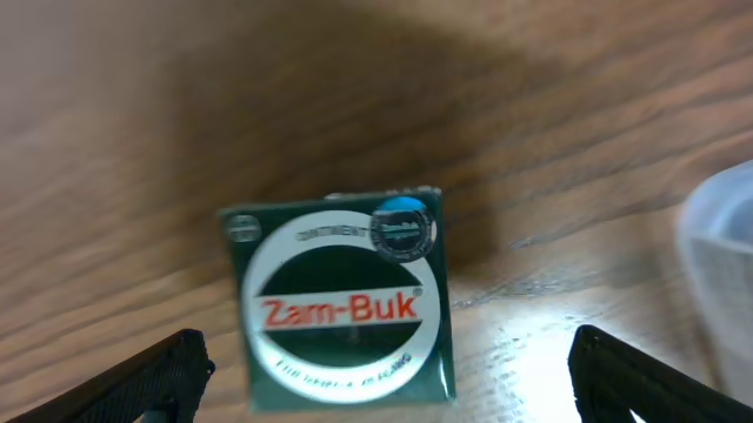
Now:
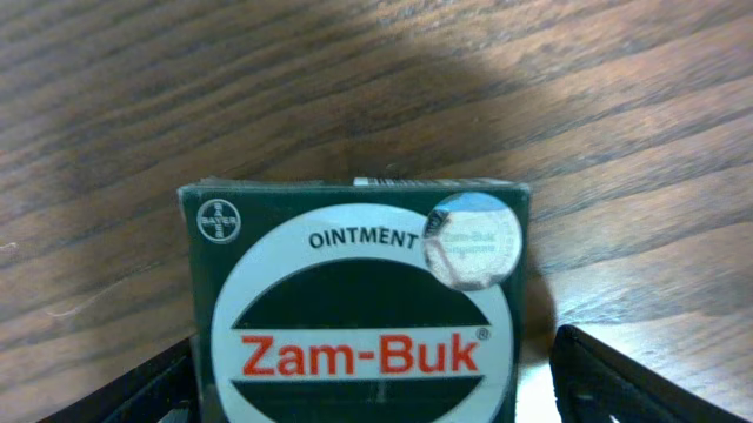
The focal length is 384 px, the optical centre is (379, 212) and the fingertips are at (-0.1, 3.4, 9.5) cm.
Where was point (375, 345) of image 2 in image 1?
[347, 302]
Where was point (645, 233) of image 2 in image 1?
[556, 224]
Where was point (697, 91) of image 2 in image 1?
[584, 117]
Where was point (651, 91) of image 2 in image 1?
[548, 119]
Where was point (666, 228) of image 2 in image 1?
[572, 221]
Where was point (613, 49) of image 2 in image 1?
[516, 92]
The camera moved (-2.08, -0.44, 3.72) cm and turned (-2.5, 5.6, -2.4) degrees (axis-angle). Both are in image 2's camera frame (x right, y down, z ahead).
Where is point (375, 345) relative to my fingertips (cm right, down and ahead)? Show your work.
Match in image 1: (347, 302)
Lens distortion: small
Corrected for the turn = (347, 302) rotated by (2.5, -5.6, 2.4) degrees = (306, 283)
Disparity in x = 306 - 375 = -69 px
Pixels from centre = 306 - 379 = -73 px
Depth = (focal length * move right - pixels from centre * move ahead) / disparity = (384 * (-2.08) - (-73) * 3.72) / (-69) = (-798.72 - (-271.56)) / (-69) = -527.16 / (-69) = 7.6 cm
Right of the camera = (x - centre x) * depth / focal length = (375 - 379) * 7.6 / 384 = -0.1 cm
Down from the camera = (y - centre y) * depth / focal length = (345 - 212) * 7.6 / 384 = 2.6 cm
Offset = (right, down, depth) - fingertips = (-0.1, 2.6, 7.6) - (-0.1, 3.4, 9.5) = (0.0, -0.8, -1.9) cm
Between the fingers? maybe
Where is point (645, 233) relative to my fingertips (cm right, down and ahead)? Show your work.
Match in image 1: (556, 224)
Lens distortion: small
Corrected for the turn = (556, 224) rotated by (2.5, -5.6, 2.4) degrees = (512, 213)
Disparity in x = 512 - 645 = -133 px
Pixels from centre = 512 - 379 = 133 px
Depth = (focal length * move right - pixels from centre * move ahead) / disparity = (384 * (-2.08) - 133 * 3.72) / (-133) = (-798.72 - 494.76) / (-133) = -1293.48 / (-133) = 9.7 cm
Right of the camera = (x - centre x) * depth / focal length = (645 - 379) * 9.7 / 384 = 6.7 cm
Down from the camera = (y - centre y) * depth / focal length = (233 - 212) * 9.7 / 384 = 0.5 cm
Offset = (right, down, depth) - fingertips = (6.7, 0.5, 9.7) - (-0.1, 3.4, 9.5) = (6.8, -2.9, 0.2) cm
Between the fingers? no
